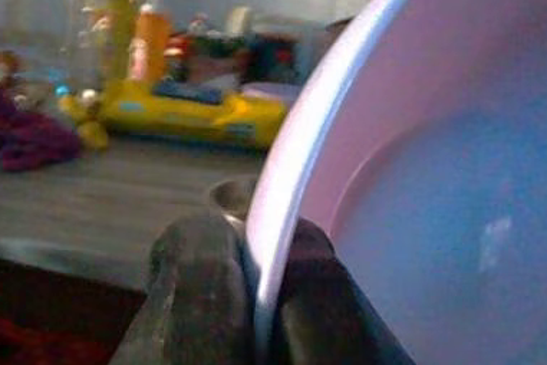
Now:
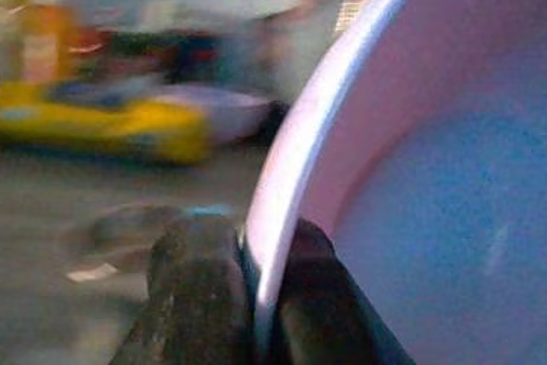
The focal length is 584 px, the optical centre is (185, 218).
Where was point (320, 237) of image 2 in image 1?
on the gripper
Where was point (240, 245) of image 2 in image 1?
on the gripper
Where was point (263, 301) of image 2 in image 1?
on the gripper
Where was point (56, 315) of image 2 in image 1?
hidden
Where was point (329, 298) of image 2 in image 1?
on the gripper
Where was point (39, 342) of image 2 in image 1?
hidden
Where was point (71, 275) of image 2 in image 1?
hidden
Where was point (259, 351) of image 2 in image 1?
on the gripper
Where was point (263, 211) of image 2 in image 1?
on the gripper
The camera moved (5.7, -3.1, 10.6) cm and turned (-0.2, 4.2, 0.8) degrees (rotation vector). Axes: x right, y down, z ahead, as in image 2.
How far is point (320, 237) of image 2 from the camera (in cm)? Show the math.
Match in image 1: it moves with the camera, so can't triangulate
Estimated depth ≈ 7.9 cm
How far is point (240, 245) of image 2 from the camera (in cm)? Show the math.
Match in image 1: it moves with the camera, so can't triangulate
Estimated depth ≈ 8.3 cm
